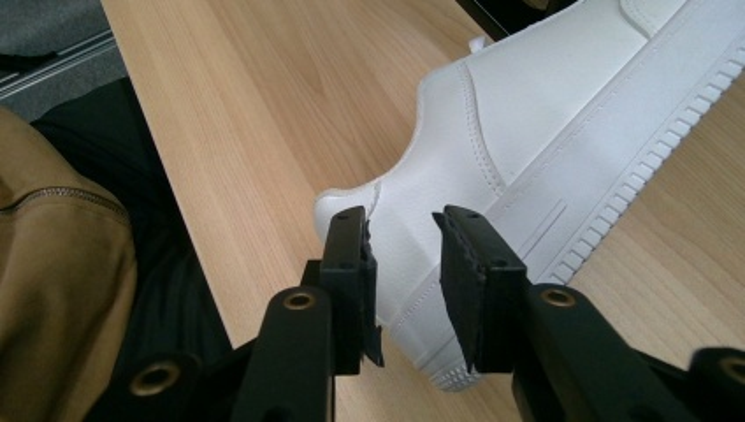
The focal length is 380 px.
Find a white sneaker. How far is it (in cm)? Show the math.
Position in the image: (559, 113)
Endpoints: (448, 65), (617, 217)
Size in pixels = sqrt((617 - 448)^2 + (217 - 65)^2) = 227 px
Actual size ≈ 9.4 cm
Depth = focal length * actual size / size in pixels = 380 * 9.4 / 227 = 15.7 cm
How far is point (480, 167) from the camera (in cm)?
14.4
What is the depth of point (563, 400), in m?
0.053
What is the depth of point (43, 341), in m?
0.243
